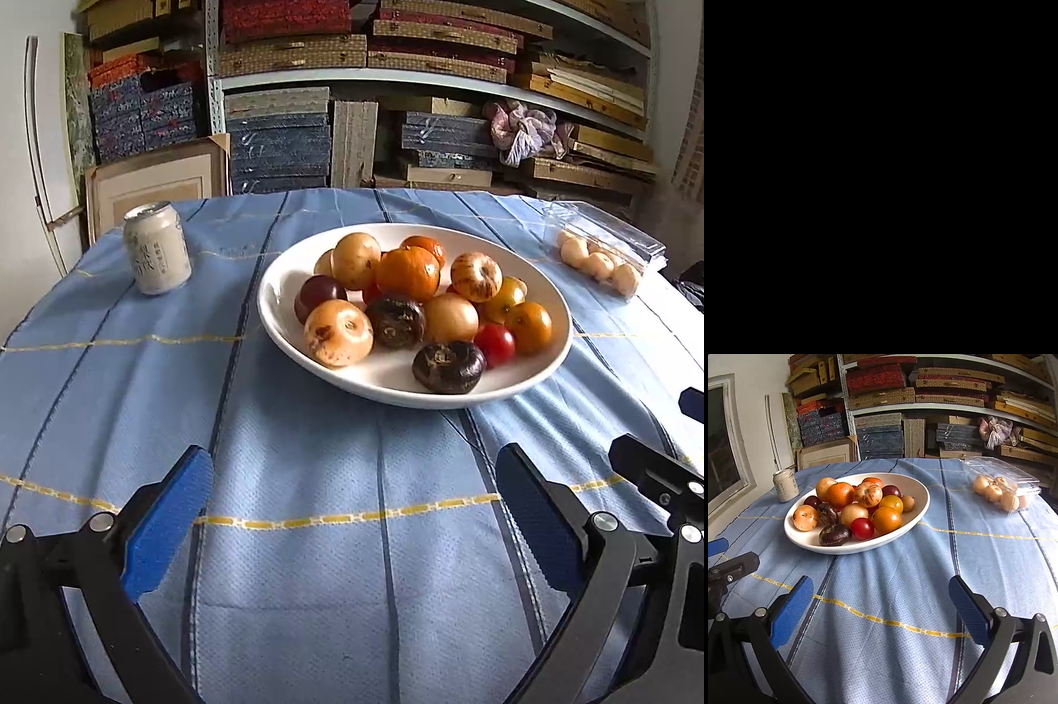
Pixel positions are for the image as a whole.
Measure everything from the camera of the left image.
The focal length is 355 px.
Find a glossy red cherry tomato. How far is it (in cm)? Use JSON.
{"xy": [495, 345], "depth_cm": 22.9}
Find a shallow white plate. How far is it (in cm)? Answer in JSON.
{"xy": [555, 353], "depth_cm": 22.4}
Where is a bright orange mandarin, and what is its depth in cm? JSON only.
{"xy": [407, 273], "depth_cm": 24.2}
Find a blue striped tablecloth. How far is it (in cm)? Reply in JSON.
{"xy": [331, 560], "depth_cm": 15.0}
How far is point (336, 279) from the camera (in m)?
0.267
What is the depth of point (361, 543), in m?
0.158
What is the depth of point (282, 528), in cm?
16.3
